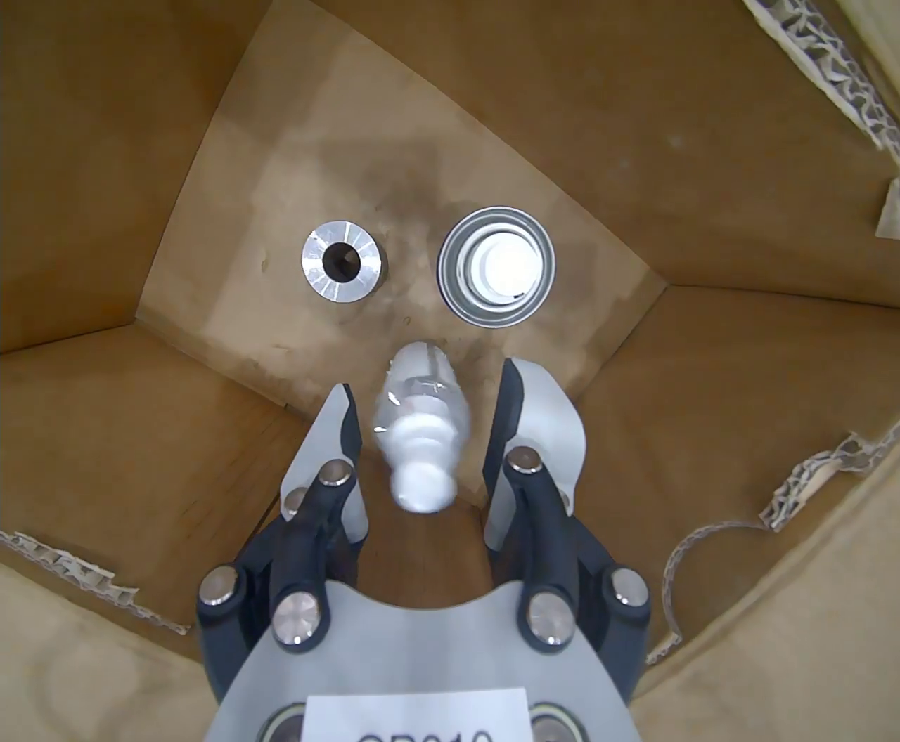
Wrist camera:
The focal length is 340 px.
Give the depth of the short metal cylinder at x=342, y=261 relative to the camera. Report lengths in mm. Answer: 184 millimeters
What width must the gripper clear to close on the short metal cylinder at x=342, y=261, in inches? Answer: 1.5 inches
